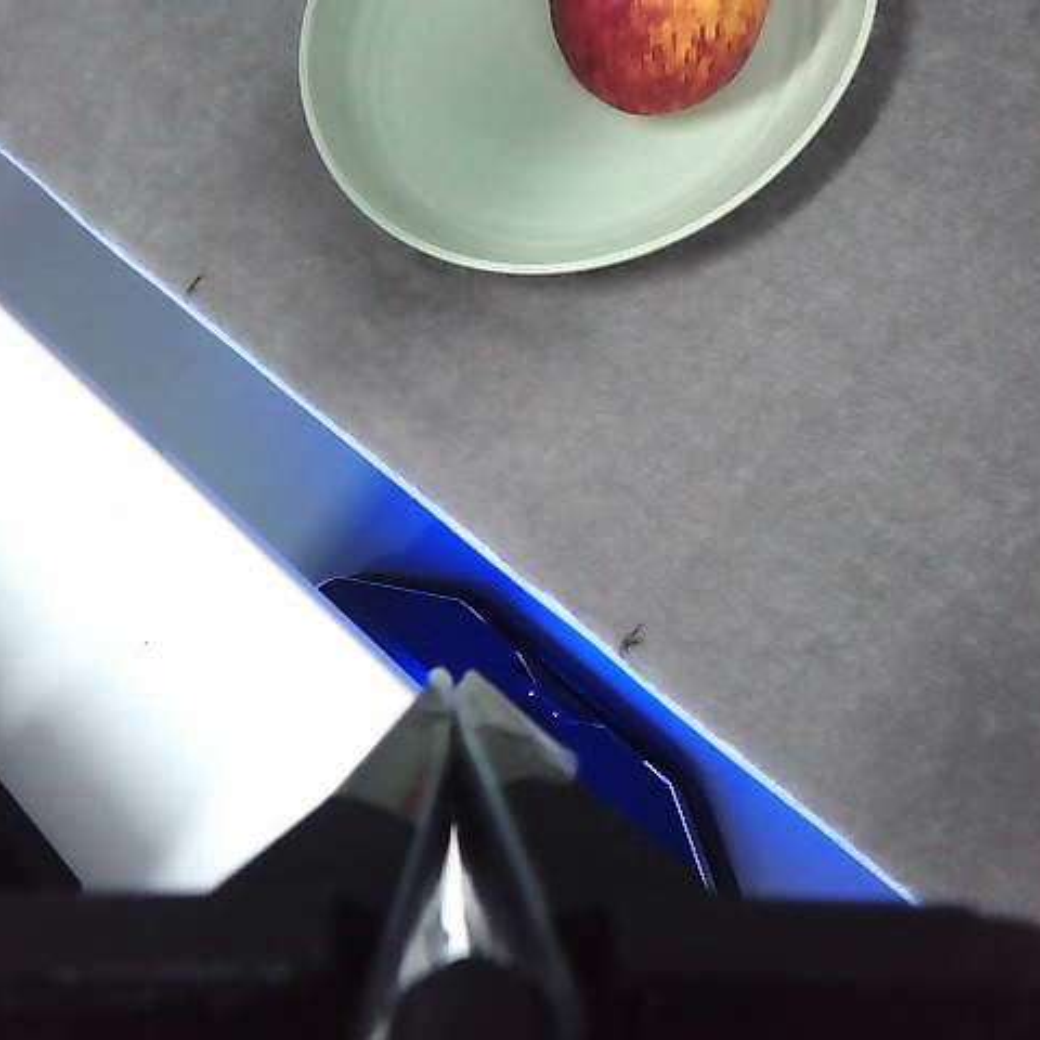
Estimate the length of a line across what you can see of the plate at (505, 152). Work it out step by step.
Actual size ≈ 17.3 cm
Opposite edges: (313, 137), (813, 137)
Apparent size = 813 - 313 = 500 px
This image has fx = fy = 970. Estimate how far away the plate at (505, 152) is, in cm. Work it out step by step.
Distance = focal length × actual size / apparent size = 970 × 17.3 / 500 = 33.6 cm
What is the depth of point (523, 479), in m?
0.33
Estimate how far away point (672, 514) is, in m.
0.32
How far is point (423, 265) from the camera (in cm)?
36.2
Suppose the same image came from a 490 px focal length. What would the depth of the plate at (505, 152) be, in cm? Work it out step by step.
Distance = focal length × actual size / apparent size = 490 × 17.3 / 500 = 17.0 cm
